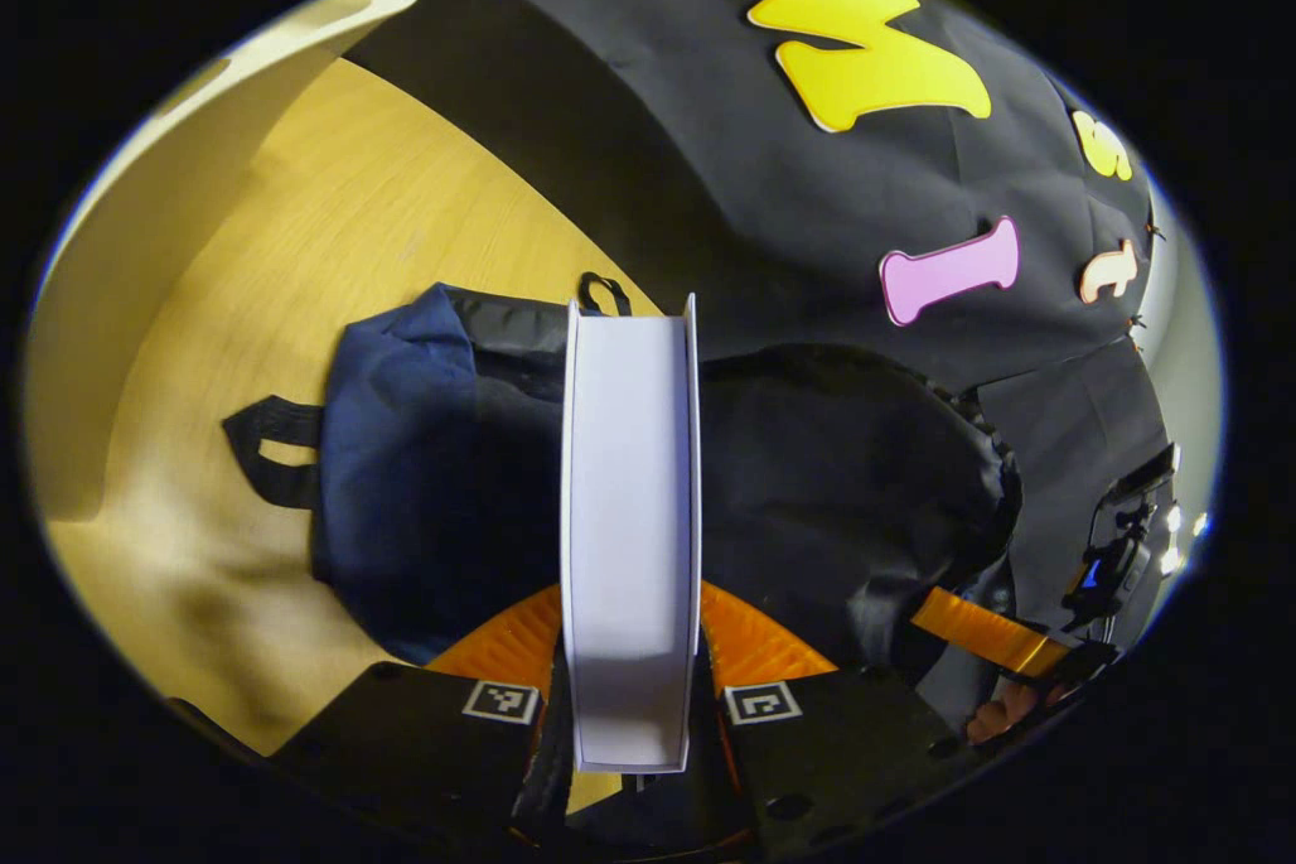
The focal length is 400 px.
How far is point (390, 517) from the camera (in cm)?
18.3
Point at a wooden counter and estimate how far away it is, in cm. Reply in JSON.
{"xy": [341, 212], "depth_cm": 19.1}
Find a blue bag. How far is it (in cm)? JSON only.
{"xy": [404, 463], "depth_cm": 19.7}
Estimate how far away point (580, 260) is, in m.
0.449
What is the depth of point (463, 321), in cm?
23.6
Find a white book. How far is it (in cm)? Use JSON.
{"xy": [630, 513], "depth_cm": 10.1}
